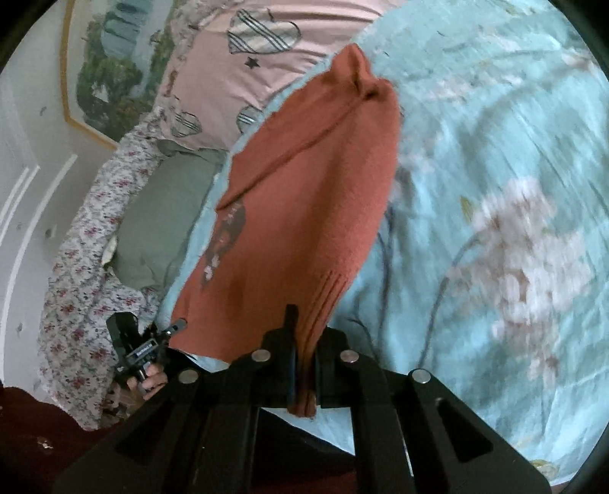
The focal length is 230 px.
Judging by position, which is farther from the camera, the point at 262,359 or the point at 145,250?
the point at 145,250

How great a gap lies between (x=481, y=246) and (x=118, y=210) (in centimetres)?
97.0

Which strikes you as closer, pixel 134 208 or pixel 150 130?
pixel 134 208

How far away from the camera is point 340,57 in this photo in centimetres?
33.1

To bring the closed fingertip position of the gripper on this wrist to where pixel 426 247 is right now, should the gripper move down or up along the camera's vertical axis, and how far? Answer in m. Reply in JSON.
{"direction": "up", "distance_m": 0.038}

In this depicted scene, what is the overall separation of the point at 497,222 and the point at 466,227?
0.017m

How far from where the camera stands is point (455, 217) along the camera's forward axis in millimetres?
99

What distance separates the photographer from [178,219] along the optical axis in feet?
2.445

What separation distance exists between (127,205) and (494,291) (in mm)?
995

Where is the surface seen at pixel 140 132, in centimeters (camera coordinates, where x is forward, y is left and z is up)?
(83.1, 78.0, 57.1)

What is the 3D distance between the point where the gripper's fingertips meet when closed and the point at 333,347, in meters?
0.041

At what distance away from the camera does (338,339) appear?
0.096 m

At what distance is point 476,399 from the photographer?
2.58 inches

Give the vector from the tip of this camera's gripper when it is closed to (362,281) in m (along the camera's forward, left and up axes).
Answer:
(0.004, -0.035, 0.018)

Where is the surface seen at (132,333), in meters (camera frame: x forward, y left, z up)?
(0.347, 0.328, -0.162)

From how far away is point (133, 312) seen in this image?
23.33 inches

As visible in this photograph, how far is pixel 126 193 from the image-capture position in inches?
27.56

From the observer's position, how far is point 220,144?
828 mm

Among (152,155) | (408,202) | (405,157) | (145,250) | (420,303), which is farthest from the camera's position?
(152,155)

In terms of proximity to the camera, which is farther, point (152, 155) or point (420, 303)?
point (152, 155)

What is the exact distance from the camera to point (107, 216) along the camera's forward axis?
2.089 ft

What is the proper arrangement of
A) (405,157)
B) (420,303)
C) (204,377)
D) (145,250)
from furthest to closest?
(145,250) > (405,157) > (420,303) > (204,377)

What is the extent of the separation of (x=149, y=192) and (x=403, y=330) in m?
0.947

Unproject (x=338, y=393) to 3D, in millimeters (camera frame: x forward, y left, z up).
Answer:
(70, -13, -50)

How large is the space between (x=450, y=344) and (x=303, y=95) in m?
0.524

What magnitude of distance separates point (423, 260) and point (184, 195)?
2.805 ft

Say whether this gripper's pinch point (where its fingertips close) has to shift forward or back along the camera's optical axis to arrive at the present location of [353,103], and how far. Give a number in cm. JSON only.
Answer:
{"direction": "forward", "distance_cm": 13.2}
